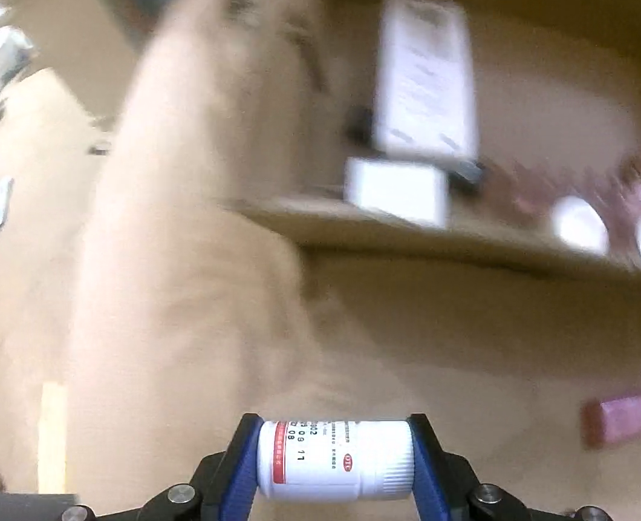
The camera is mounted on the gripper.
Operator: From where the camera sits, does point (427, 333) lie nearer than point (260, 98)?
Robot: No
Operator: What is the depth value of point (546, 287) in inches?
Robot: 6.4 inches
Operator: Point (244, 443) — depth in inches?
Robot: 3.6 inches
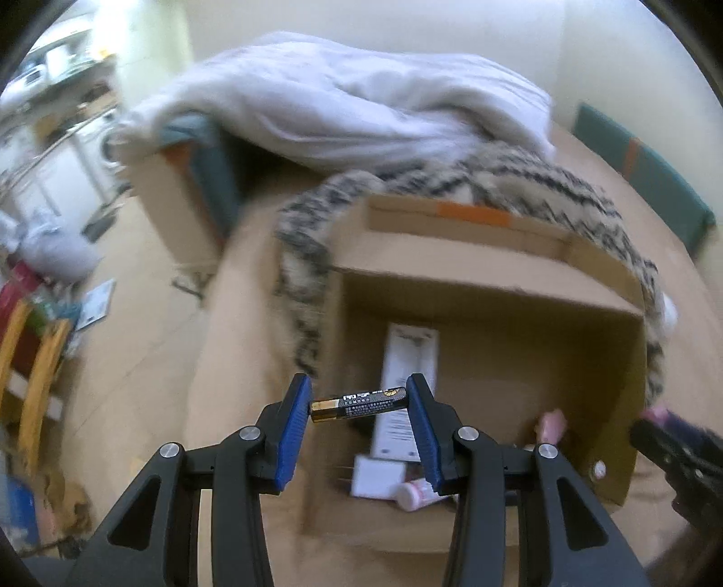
Operator: From where the camera sits, does point (259, 440) lie nearer than point (240, 278)?
Robot: Yes
Operator: What is the depth value of point (434, 119) in inches?
Robot: 18.7 inches
Operator: Point (394, 465) — depth in inches?
Robot: 8.3 inches
